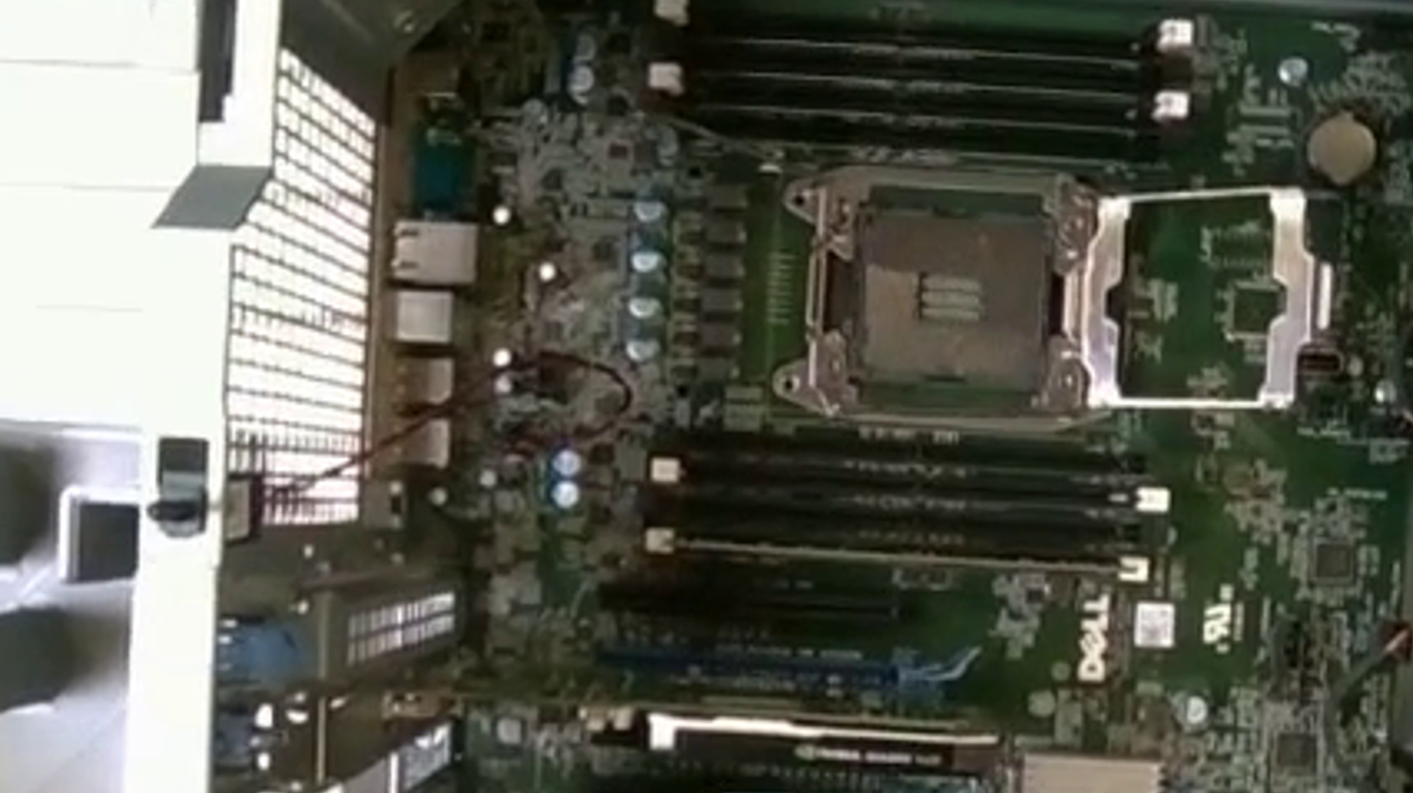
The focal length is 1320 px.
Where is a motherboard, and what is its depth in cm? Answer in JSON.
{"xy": [927, 369], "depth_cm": 39.6}
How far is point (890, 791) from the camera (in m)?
0.40
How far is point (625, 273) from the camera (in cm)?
39.7
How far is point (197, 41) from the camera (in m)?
0.27
